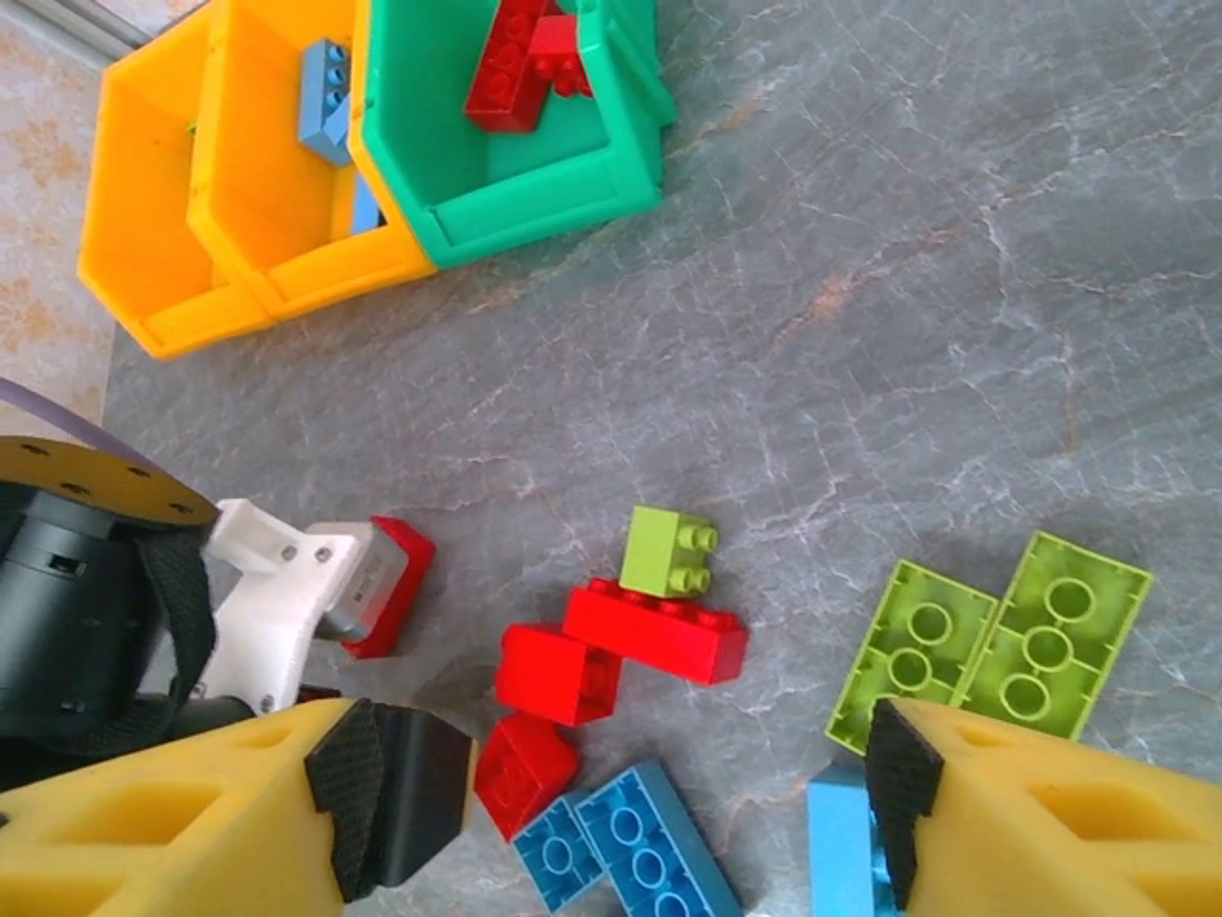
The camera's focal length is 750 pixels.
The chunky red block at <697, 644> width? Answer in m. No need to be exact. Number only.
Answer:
0.02
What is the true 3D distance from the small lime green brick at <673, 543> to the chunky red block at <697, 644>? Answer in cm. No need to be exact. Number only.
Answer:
4
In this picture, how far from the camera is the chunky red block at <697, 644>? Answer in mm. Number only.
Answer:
263
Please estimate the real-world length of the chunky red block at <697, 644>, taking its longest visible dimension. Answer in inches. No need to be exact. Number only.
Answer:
3
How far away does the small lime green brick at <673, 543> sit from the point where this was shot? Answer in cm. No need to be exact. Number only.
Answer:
28
